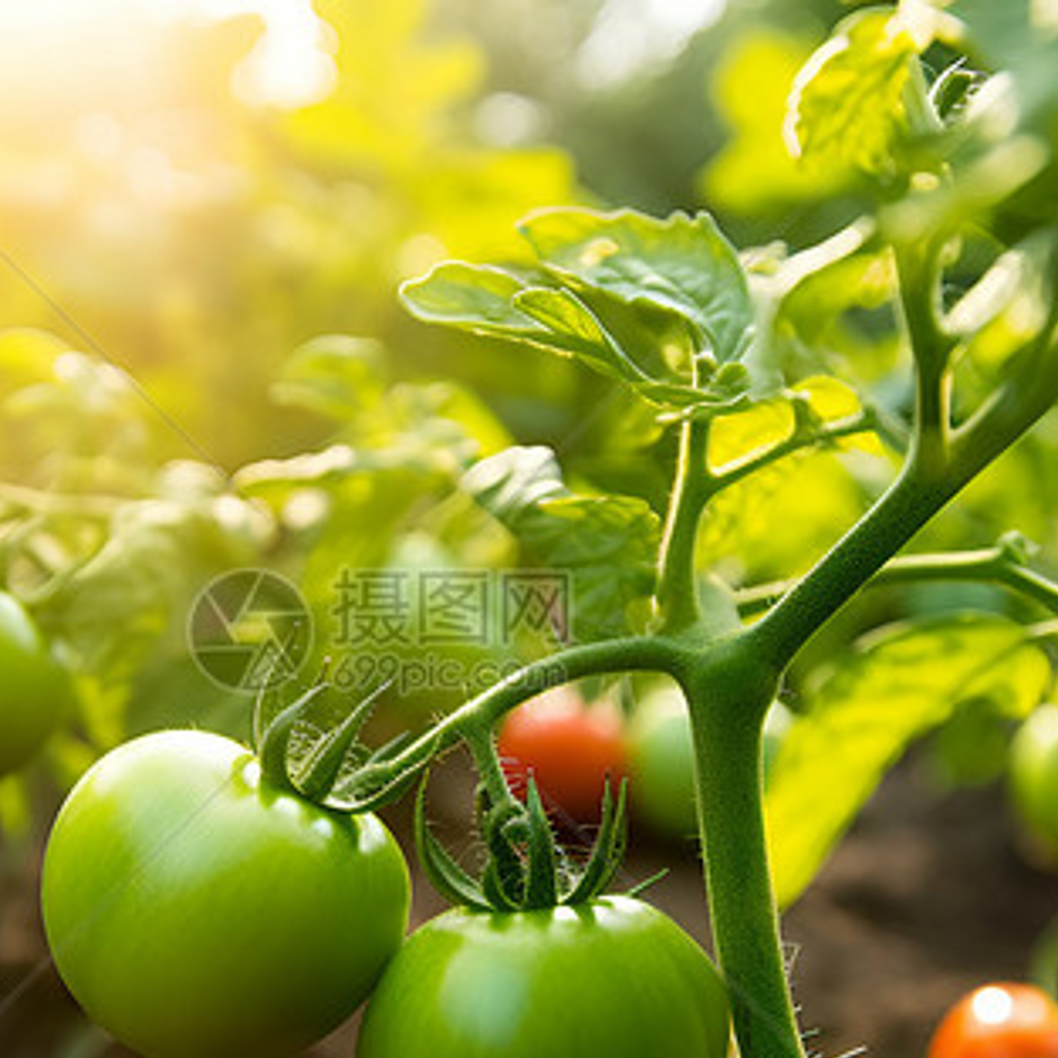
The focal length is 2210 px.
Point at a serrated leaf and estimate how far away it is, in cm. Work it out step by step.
Position in the image: (883, 725)
Endpoints: (768, 833), (1008, 620)
Size in pixels = sqrt((1008 - 768)^2 + (833 - 620)^2) = 321 px
Real size: about 6.7 cm
Depth = focal length * real size / size in pixels = 2210 * 6.7 / 321 = 46.1 cm
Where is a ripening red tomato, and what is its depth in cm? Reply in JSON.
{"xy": [998, 1049], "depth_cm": 61.0}
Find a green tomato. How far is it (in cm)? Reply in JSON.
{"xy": [542, 1056], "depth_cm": 36.3}
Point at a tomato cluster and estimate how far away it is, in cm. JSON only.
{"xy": [292, 904], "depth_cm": 37.6}
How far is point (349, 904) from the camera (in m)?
0.383
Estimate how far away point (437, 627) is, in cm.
50.7
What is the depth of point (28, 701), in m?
0.482
